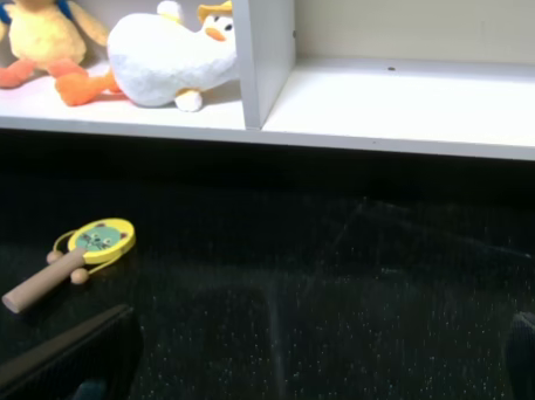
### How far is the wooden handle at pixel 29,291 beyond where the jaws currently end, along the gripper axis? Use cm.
12.9cm.

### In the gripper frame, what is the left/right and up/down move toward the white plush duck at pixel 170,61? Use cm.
Left 12.8cm, up 2.5cm.

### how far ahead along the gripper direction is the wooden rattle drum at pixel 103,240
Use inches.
7.4in.

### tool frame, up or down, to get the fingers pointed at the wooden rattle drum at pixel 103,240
Down.

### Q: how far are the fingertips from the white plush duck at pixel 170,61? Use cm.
27.9cm.

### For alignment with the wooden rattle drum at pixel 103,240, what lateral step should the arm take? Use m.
Left 0.187m.

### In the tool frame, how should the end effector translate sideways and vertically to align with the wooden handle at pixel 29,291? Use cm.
Left 21.1cm, down 11.3cm.

